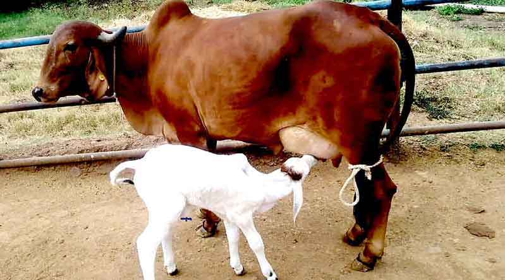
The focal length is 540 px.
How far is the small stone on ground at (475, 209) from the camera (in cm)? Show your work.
Edge pixels: (466, 208), (485, 211)
Real span ≈ 13.8 cm
Span in the image = √((485 - 466)² + (211 - 208)²) = 19 px
Depth = focal length · real span / span in the image = 540 · 13.8 / 19 = 392.2 cm
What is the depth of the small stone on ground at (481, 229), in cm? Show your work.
Edge pixels: (464, 227), (495, 232)
Real span ≈ 21.2 cm
Span in the image = √((495 - 464)² + (232 - 227)²) = 31 px
Depth = focal length · real span / span in the image = 540 · 21.2 / 31 = 369.3 cm
